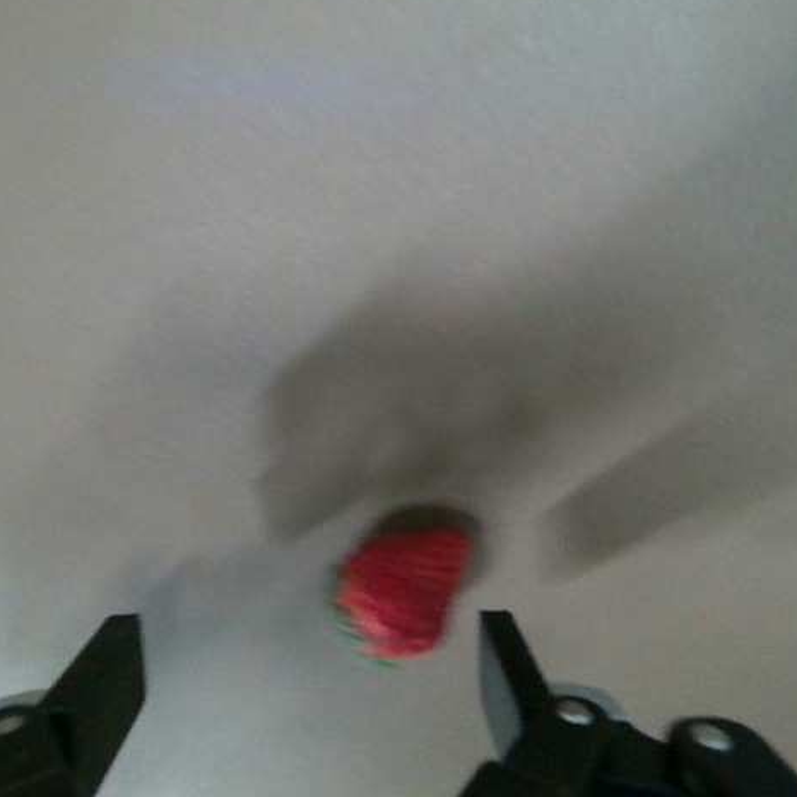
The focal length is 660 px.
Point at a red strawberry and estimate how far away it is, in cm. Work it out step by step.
Location: (397, 582)
Endpoints: (401, 532), (401, 657)
Size in pixels = 657 - 532 = 125 px
Physical size ≈ 2.9 cm
Depth = focal length · physical size / size in pixels = 660 · 2.9 / 125 = 15.3 cm
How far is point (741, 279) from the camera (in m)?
0.133
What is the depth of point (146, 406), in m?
0.173
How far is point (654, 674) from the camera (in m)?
0.170
